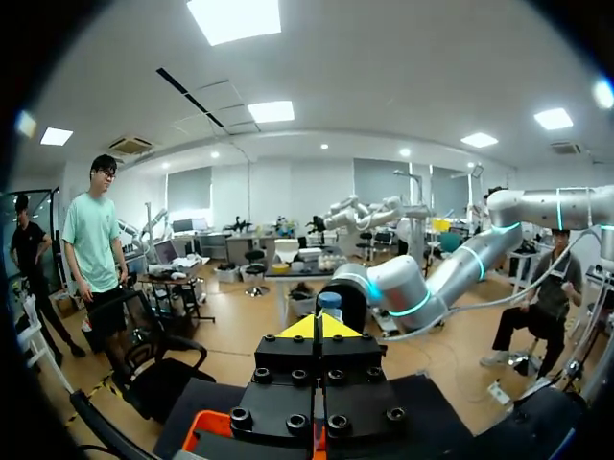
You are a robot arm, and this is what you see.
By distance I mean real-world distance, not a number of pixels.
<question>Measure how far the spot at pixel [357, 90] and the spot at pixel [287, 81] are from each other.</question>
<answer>83.0 cm.</answer>
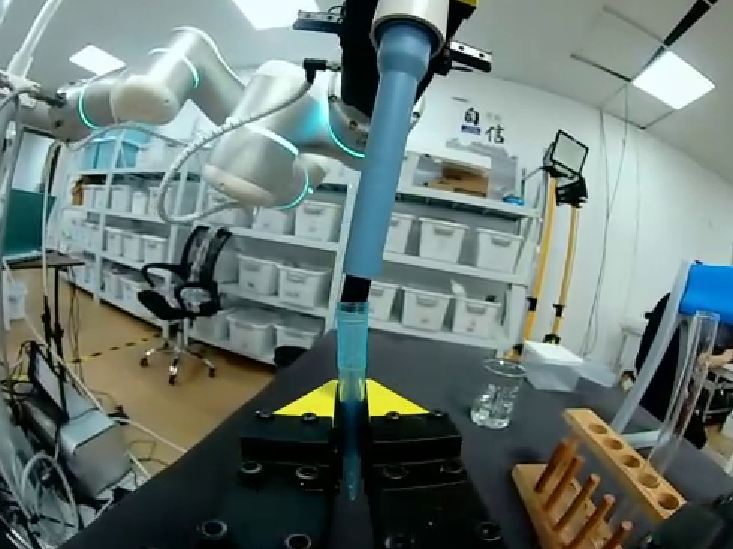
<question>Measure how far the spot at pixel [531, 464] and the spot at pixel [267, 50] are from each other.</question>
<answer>319.7 cm.</answer>
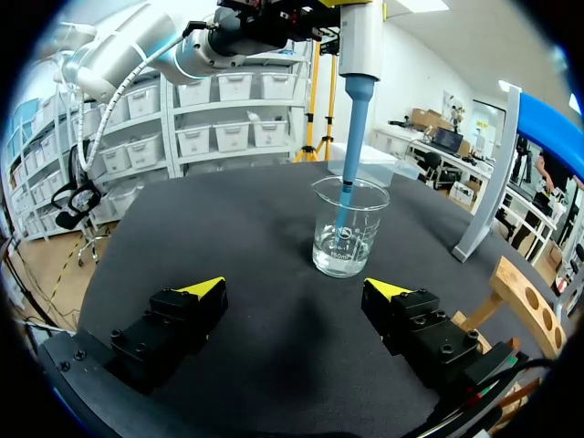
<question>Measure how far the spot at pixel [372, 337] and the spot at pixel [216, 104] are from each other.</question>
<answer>159.1 cm.</answer>
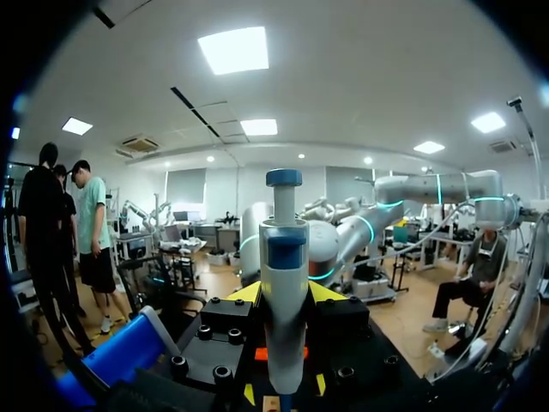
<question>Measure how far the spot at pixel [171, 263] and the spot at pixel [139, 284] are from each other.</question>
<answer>69.2 cm.</answer>
